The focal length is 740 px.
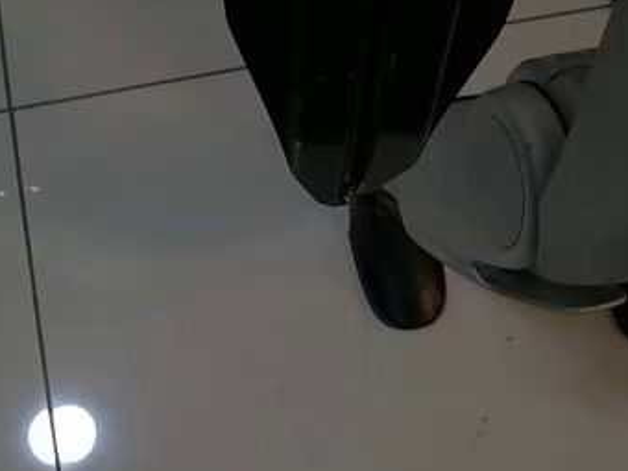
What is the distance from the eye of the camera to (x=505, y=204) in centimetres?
27.7

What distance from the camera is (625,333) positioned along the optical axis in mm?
608

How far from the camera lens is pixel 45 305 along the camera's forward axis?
58.0 cm

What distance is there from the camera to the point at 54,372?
0.577m

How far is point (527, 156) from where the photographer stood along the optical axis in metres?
0.260

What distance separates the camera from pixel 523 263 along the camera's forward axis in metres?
0.284

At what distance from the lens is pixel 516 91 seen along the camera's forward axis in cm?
27.2

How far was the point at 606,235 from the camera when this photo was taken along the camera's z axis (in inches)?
8.72

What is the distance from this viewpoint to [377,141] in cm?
8.4
